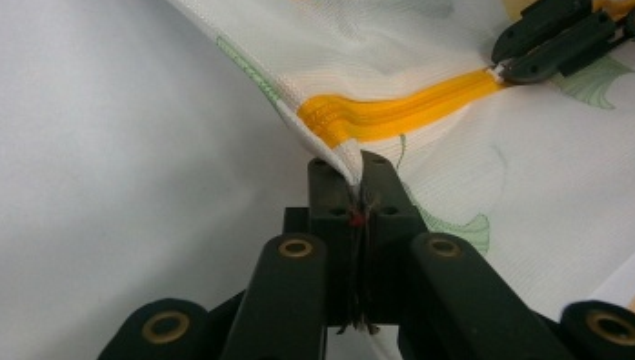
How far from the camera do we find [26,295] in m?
0.104

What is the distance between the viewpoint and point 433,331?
64 mm

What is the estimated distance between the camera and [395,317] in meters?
0.080

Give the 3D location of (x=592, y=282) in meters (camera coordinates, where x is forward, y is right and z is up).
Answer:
(0.148, 0.102, -0.038)

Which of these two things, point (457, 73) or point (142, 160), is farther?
point (457, 73)

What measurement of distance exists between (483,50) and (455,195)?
83 millimetres

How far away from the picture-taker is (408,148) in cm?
15.2

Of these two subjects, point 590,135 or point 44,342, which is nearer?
point 44,342

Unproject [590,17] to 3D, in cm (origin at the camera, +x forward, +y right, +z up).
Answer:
(16.7, 11.5, 6.9)

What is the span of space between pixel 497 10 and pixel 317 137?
0.145 meters

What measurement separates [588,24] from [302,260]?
0.563 feet

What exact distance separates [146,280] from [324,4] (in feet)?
0.418

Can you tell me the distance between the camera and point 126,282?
0.364 ft

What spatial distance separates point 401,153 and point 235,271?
0.240 feet

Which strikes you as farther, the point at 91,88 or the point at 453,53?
the point at 453,53

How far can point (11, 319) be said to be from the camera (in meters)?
0.101

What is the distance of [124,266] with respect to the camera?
0.112 m

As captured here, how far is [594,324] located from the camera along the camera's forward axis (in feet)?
0.189

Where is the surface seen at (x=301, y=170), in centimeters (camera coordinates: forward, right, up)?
(12.7, -0.5, 0.3)

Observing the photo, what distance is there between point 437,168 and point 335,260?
0.285 ft

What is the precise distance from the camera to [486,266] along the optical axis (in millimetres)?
67
